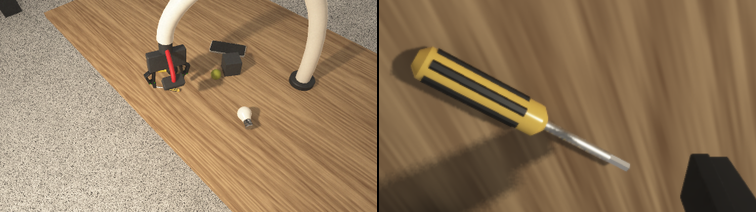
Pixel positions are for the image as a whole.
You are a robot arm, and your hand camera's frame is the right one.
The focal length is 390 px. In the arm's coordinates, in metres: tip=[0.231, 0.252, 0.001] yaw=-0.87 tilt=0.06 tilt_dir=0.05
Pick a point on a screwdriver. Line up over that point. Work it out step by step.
Screwdriver: at (495, 98)
Spot straight below the gripper: (520, 112)
Error right in the picture: about -0.009 m
Error up in the picture: about 0.005 m
Picture right, in the arm's axes = (cos(yaw), sin(yaw)) = (cos(-0.87), sin(-0.87)) = (0.645, -0.764)
Picture up, in the arm's axes = (-sin(yaw), cos(yaw)) = (0.764, 0.645)
Move = error right * picture right + error up * picture up = -0.009 * (0.645, -0.764) + 0.005 * (0.764, 0.645) = (-0.002, 0.010) m
New position = tip + move = (0.231, 0.252) + (-0.002, 0.010) = (0.229, 0.262) m
Distance to move = sqrt((-0.002)^2 + 0.010^2) = 0.010 m
Lined up before the move (within 0.02 m)? 0.010 < 0.02, so yes
